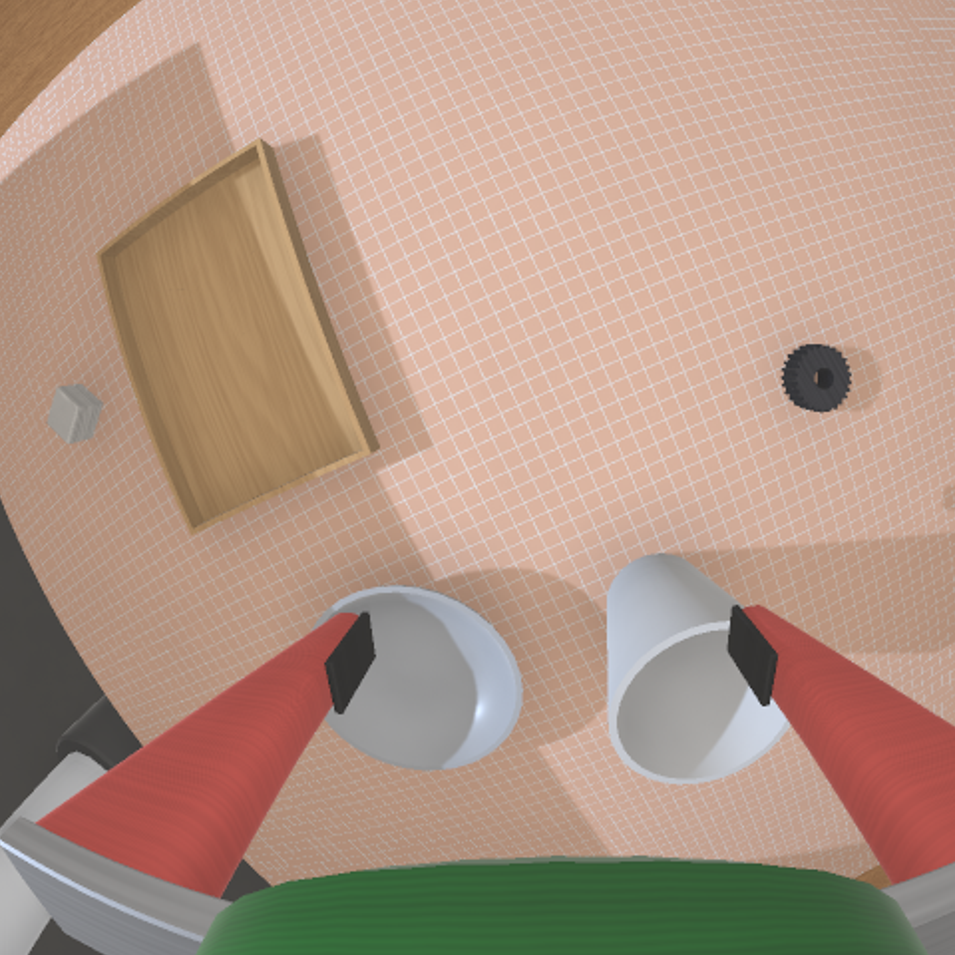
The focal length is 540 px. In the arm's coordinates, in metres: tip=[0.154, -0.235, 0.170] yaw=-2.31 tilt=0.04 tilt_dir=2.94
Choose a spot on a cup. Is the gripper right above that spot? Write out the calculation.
Cup: at (687, 683)
Where the gripper would land: (541, 491)
Gap right in the image ≈ 0.063 m
Gap up in the image ≈ -0.083 m
Image right, in the arm's axes = (cos(yaw), sin(yaw)) = (cos(-2.31), sin(-2.31)) = (-0.674, -0.739)
Image up, in the arm's axes = (-sin(yaw), cos(yaw)) = (0.739, -0.674)
Move = gap right · image right + gap up · image up = 0.063 · (-0.674, -0.739) + (-0.083) · (0.739, -0.674) = (-0.104, 0.009) m
Goal = tip + move = (0.154, -0.235) + (-0.104, 0.009) = (0.050, -0.226) m
Length of the move = √((-0.104)² + 0.009²) = 0.104 m
Lined up (within 0.02 m)? 0.104 ≥ 0.02, so no
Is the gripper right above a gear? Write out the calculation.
Gear: at (826, 379)
Where the gripper would land: (541, 491)
Gap right in the image ≈ 0.134 m
Gap up in the image ≈ 0.053 m
Image right, in the arm's axes = (cos(yaw), sin(yaw)) = (cos(-2.31), sin(-2.31)) = (-0.674, -0.739)
Image up, in the arm's axes = (-sin(yaw), cos(yaw)) = (0.739, -0.674)
Move = gap right · image right + gap up · image up = 0.134 · (-0.674, -0.739) + 0.053 · (0.739, -0.674) = (-0.051, -0.135) m
Goal = tip + move = (0.154, -0.235) + (-0.051, -0.135) = (0.103, -0.370) m
Length of the move = √((-0.051)² + (-0.135)²) = 0.144 m
Lined up (within 0.02 m)? 0.144 ≥ 0.02, so no
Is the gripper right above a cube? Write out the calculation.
Cube: at (74, 412)
Where the gripper would land: (541, 491)
Gap right in the image ≈ -0.246 m
Gap up in the image ≈ 0.055 m
Image right, in the arm's axes = (cos(yaw), sin(yaw)) = (cos(-2.31), sin(-2.31)) = (-0.674, -0.739)
Image up, in the arm's axes = (-sin(yaw), cos(yaw)) = (0.739, -0.674)
Move = gap right · image right + gap up · image up = -0.246 · (-0.674, -0.739) + 0.055 · (0.739, -0.674) = (0.206, 0.145) m
Goal = tip + move = (0.154, -0.235) + (0.206, 0.145) = (0.360, -0.090) m
Length of the move = √(0.206² + 0.145²) = 0.252 m
Lined up (within 0.02 m)? 0.252 ≥ 0.02, so no
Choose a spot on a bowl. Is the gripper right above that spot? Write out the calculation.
Bowl: at (428, 681)
Where the gripper would land: (541, 491)
Gap right in the image ≈ -0.061 m
Gap up in the image ≈ -0.099 m
Image right, in the arm's axes = (cos(yaw), sin(yaw)) = (cos(-2.31), sin(-2.31)) = (-0.674, -0.739)
Image up, in the arm's axes = (-sin(yaw), cos(yaw)) = (0.739, -0.674)
Move = gap right · image right + gap up · image up = -0.061 · (-0.674, -0.739) + (-0.099) · (0.739, -0.674) = (-0.032, 0.112) m
Goal = tip + move = (0.154, -0.235) + (-0.032, 0.112) = (0.122, -0.123) m
Length of the move = √((-0.032)² + 0.112²) = 0.116 m
Lined up (within 0.02 m)? 0.116 ≥ 0.02, so no
